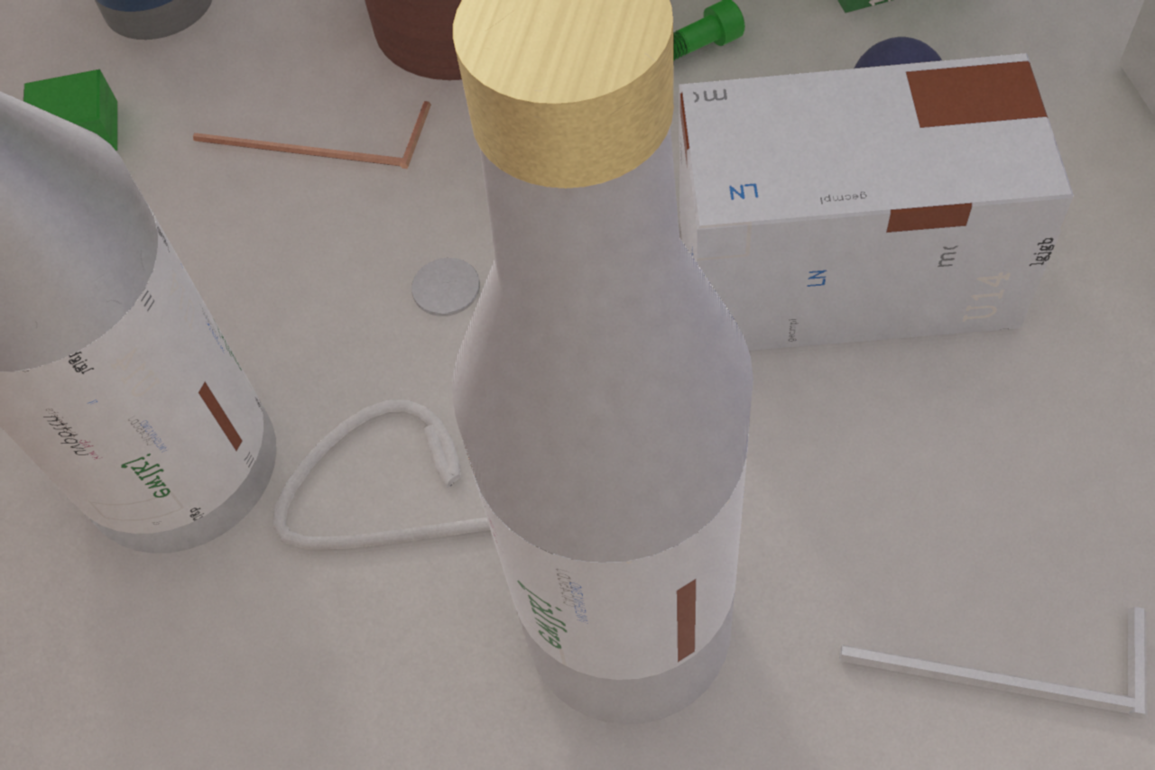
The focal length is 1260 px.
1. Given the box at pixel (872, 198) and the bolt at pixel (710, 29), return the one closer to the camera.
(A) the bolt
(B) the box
(B) the box
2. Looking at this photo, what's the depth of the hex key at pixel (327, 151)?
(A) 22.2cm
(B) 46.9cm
(B) 46.9cm
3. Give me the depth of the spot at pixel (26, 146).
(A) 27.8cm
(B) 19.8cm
(A) 27.8cm
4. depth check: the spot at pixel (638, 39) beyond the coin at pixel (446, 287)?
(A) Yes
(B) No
(B) No
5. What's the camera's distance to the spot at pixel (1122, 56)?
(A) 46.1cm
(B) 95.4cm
(A) 46.1cm
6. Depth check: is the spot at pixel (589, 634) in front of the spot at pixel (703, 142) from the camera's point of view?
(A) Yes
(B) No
(A) Yes
